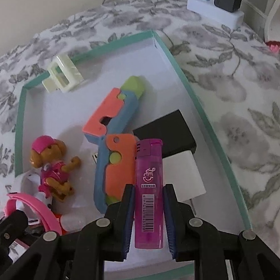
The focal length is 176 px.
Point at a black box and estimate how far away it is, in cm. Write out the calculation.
Pixel: (167, 132)
Endpoints: (156, 119), (172, 155)
Size in pixels = √((172 - 156)² + (155 - 119)²) = 39 px
True size ≈ 3.8 cm
Depth = focal length · true size / size in pixels = 176 · 3.8 / 39 = 17.1 cm
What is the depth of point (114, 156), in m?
0.149
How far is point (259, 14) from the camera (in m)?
0.267
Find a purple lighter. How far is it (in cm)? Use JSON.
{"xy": [149, 190], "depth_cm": 11.7}
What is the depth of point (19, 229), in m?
0.108
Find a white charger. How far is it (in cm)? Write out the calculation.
Pixel: (182, 176)
Endpoints: (173, 155), (189, 200)
Size in pixels = √((189 - 173)² + (200 - 155)²) = 48 px
True size ≈ 4.2 cm
Depth = focal length · true size / size in pixels = 176 · 4.2 / 48 = 15.4 cm
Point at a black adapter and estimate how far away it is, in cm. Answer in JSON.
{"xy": [225, 3], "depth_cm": 21.9}
